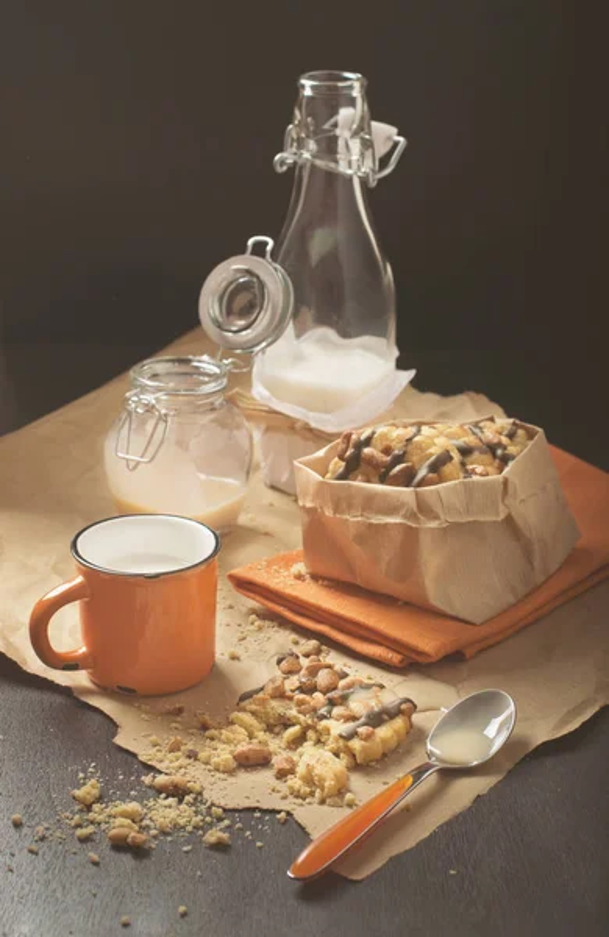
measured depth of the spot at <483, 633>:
1117 mm.
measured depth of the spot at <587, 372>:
1640 mm.
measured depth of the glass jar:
1237 mm.
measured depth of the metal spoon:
1022 mm.
